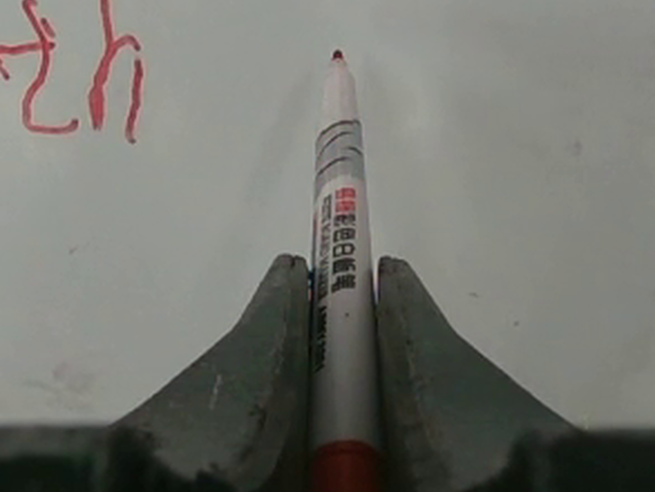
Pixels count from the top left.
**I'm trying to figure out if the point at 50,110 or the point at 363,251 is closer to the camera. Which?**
The point at 363,251

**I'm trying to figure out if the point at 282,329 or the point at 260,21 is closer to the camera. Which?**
The point at 282,329

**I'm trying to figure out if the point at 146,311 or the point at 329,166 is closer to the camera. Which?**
The point at 329,166

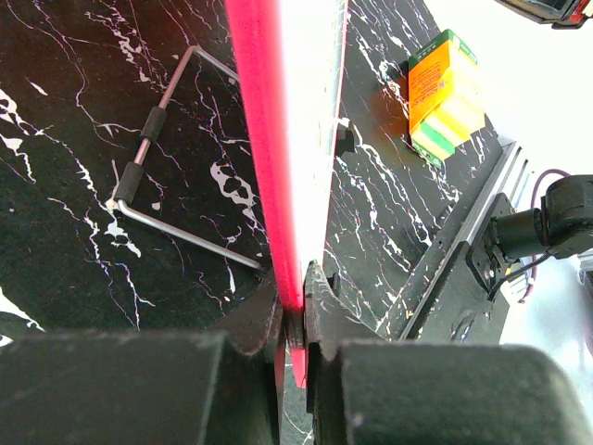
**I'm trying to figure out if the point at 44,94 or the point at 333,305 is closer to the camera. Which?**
The point at 333,305

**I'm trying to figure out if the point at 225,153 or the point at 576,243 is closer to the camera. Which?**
The point at 225,153

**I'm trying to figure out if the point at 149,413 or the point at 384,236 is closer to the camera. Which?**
The point at 149,413

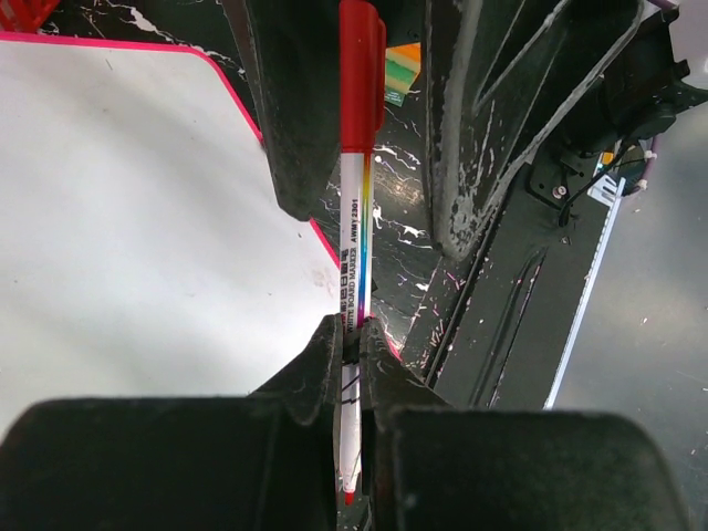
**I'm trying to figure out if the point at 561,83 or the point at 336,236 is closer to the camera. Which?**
The point at 561,83

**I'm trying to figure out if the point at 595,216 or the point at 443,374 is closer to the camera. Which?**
The point at 443,374

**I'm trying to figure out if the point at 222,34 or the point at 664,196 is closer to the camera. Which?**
The point at 222,34

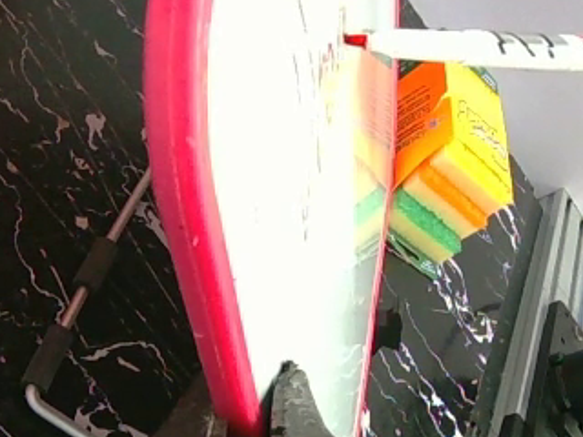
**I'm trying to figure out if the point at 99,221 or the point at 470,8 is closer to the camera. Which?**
The point at 99,221

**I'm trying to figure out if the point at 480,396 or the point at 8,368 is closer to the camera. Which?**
The point at 8,368

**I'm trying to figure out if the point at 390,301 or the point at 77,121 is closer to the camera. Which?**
The point at 77,121

